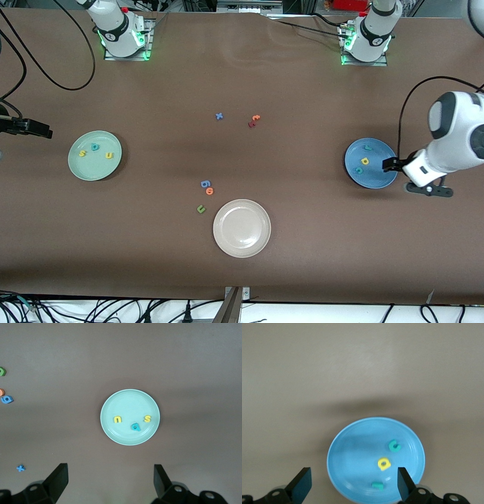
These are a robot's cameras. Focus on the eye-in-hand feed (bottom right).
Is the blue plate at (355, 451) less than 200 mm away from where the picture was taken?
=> no
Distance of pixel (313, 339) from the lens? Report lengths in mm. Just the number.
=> 269
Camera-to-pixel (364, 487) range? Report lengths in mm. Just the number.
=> 321
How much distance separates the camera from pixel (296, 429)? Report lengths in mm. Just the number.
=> 301
